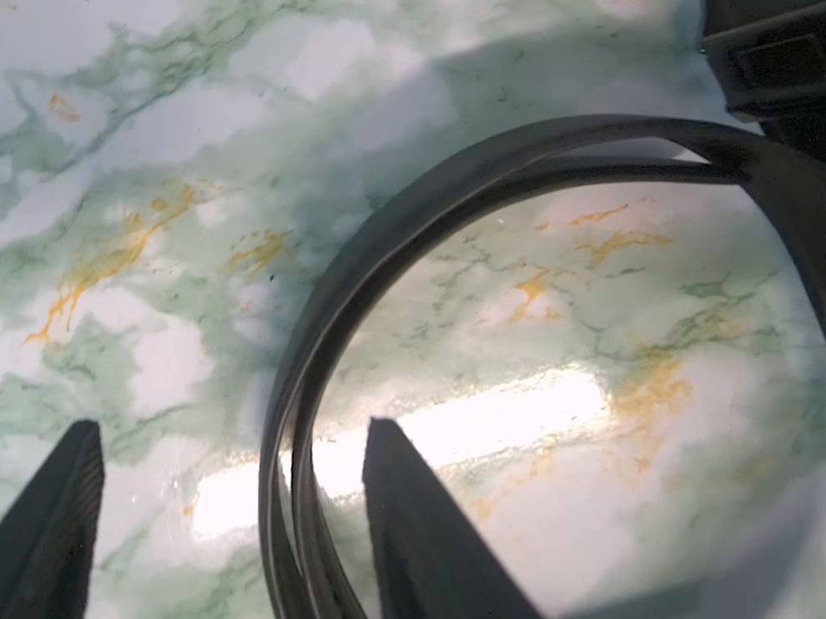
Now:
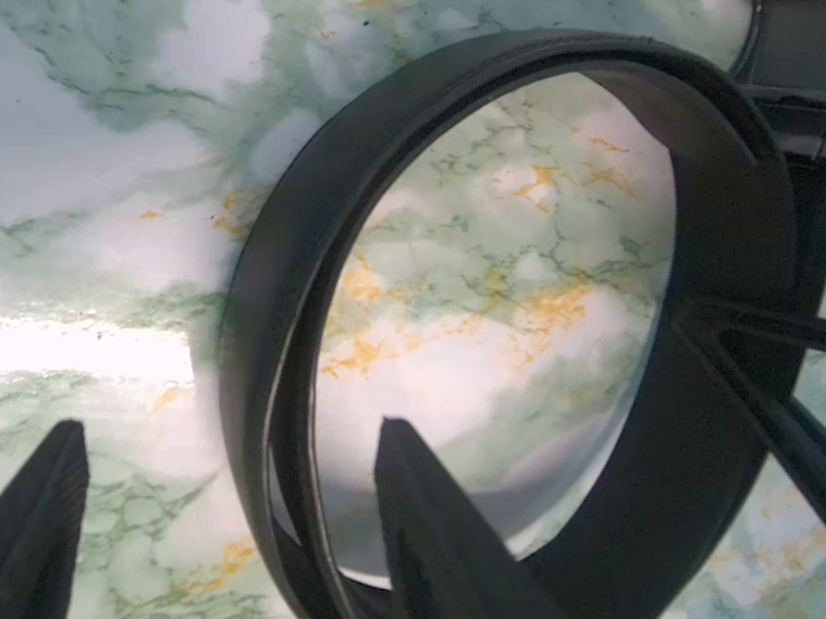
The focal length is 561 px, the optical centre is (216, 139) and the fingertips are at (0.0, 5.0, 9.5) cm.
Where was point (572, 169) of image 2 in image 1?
[566, 262]
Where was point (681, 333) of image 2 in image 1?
out of view
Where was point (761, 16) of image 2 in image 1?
out of view
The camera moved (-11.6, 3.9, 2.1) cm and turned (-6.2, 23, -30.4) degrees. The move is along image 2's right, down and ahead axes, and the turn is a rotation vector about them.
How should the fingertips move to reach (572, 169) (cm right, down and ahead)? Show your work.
Match in image 1: (566, 262)
Lens distortion: small
Corrected for the turn = (566, 262) rotated by (6.2, -23, 30.4) degrees = (233, 273)
Shift in x = 233 − 572 = -339 px
Pixels from centre = 233 − 216 = 17 px
Depth = (focal length × move right − pixels from centre × move ahead) / shift = (561 × (-11.6) − 17 × 2.1) / (-339) = (-6507.6 − 35.7) / (-339) = -6543.3 / (-339) = 19.3 cm
Right of the camera = (x − centre x) × depth / focal length = (572 − 216) × 19.3 / 561 = 12.2 cm
Down from the camera = (y − centre y) × depth / focal length = (169 − 139) × 19.3 / 561 = 1.0 cm
Offset = (right, down, depth) − fingertips = (12.2, 1.0, 19.3) − (0.0, 5.0, 9.5) = (12.2, -4.0, 9.8) cm
Would closing now pinch that exact spot? no
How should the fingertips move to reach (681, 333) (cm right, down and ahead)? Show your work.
Match in image 1: out of view, so can't triangulate
Estimated depth ≈ 21.0 cm
Right of the camera ≈ 17.4 cm
Down from the camera ≈ 6.9 cm
Offset = (right, down, depth) − fingertips = (17.4, 6.9, 21.0) − (0.0, 5.0, 9.5) = (17.4, 1.9, 11.5) cm
Would closing now pinch that exact spot? no
